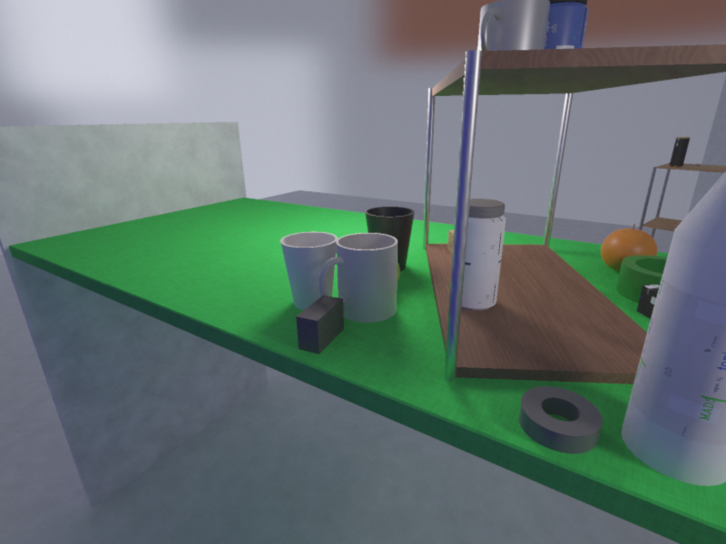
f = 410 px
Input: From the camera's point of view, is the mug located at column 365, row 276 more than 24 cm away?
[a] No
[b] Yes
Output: b
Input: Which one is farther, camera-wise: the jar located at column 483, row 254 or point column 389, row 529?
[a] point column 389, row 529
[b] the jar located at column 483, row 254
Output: a
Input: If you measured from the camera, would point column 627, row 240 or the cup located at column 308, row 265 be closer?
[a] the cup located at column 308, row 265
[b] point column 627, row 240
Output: a
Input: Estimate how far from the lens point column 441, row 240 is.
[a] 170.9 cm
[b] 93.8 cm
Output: b
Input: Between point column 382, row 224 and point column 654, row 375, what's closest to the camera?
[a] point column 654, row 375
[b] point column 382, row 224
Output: a
